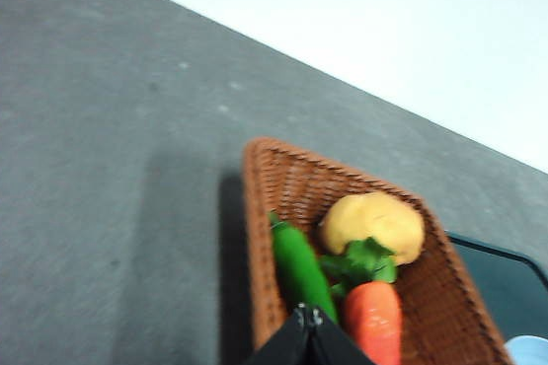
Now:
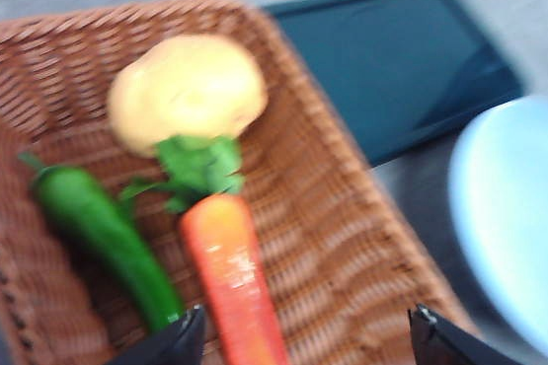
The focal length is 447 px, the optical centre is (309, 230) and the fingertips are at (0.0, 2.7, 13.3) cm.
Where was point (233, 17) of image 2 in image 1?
[412, 204]
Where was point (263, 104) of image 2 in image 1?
[417, 255]
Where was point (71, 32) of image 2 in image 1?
[323, 167]
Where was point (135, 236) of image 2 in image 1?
[324, 281]
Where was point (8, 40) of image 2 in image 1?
[291, 155]
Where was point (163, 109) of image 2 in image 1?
[368, 221]
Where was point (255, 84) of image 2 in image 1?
[421, 238]
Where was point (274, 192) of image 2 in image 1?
[406, 319]
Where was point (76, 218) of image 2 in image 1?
[292, 256]
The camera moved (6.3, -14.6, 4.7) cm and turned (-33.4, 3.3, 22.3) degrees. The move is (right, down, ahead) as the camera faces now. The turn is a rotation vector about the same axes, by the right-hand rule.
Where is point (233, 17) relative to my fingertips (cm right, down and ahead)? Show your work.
In image 1: (412, 204)
Lens distortion: small
Corrected for the turn = (412, 204) rotated by (33.4, -3.3, -22.3) degrees = (327, -141)
Disparity in y = -141 - 17 = -158 px
Pixels from centre = -141 - 230 = -371 px
Depth = (focal length * move down - pixels from centre * move ahead) / disparity = (447 * (-14.6) - (-371) * 4.7) / (-158) = (-6526.2 - (-1743.7)) / (-158) = -4782.5 / (-158) = 30.3 cm
Right of the camera = (x - centre x) * depth / focal length = (233 - 309) * 30.3 / 447 = -5.2 cm
Down from the camera = (y - centre y) * depth / focal length = (17 - 230) * 30.3 / 447 = -14.4 cm
Offset = (right, down, depth) - fingertips = (-5.2, -14.4, 30.3) - (0.0, 2.7, 13.3) = (-5.2, -17.1, 17.0) cm
Between the fingers? no
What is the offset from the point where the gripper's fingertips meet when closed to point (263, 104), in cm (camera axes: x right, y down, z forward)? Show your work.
In image 1: (417, 255)
Lens distortion: small
Corrected for the turn = (417, 255) rotated by (33.4, -3.3, -22.3) degrees = (351, -70)
Disparity in y = -70 - 104 = -174 px
Pixels from centre = -70 - 230 = -300 px
Depth = (focal length * move down - pixels from centre * move ahead) / disparity = (447 * (-14.6) - (-300) * 4.7) / (-174) = (-6526.2 - (-1410)) / (-174) = -5116.2 / (-174) = 29.4 cm
Right of the camera = (x - centre x) * depth / focal length = (263 - 309) * 29.4 / 447 = -3.0 cm
Down from the camera = (y - centre y) * depth / focal length = (104 - 230) * 29.4 / 447 = -8.3 cm
Offset = (right, down, depth) - fingertips = (-3.0, -8.3, 29.4) - (0.0, 2.7, 13.3) = (-3.0, -11.0, 16.1) cm
Between the fingers? no
